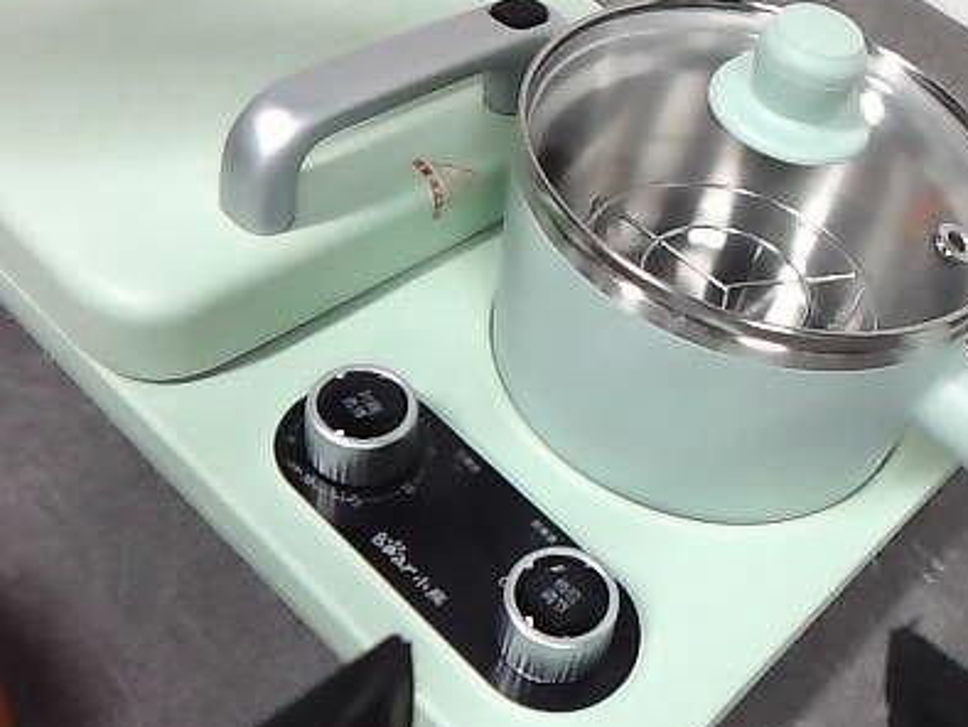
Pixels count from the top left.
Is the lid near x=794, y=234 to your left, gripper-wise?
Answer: no
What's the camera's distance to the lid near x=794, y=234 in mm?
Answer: 382
